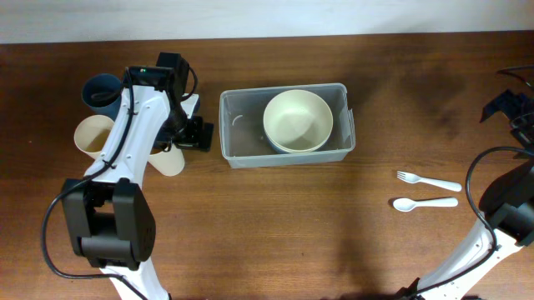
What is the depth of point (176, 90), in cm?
62.4
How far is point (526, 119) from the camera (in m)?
0.72
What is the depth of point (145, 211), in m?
0.50
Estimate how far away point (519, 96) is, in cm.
76.0
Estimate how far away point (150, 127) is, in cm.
55.4
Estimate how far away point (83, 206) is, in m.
0.46
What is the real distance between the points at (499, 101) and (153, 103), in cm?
67.6
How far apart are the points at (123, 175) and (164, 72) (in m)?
0.20
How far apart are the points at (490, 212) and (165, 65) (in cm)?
58.3
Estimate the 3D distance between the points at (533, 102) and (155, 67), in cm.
67.6
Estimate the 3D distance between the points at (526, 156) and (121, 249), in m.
0.76
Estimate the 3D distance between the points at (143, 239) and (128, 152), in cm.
11.5
